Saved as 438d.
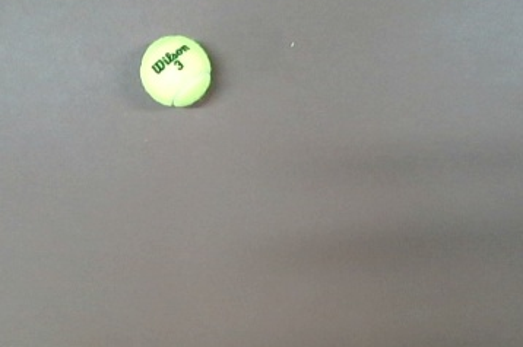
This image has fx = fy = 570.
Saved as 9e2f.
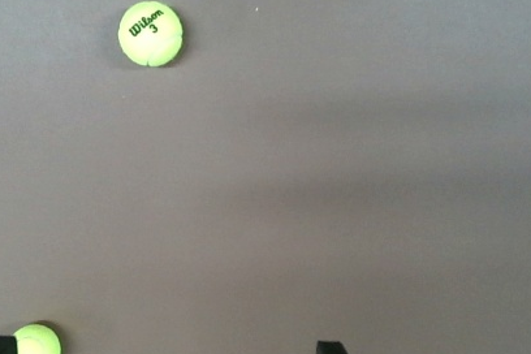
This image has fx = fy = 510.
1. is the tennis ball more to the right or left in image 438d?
Left.
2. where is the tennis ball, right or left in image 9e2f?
Left.
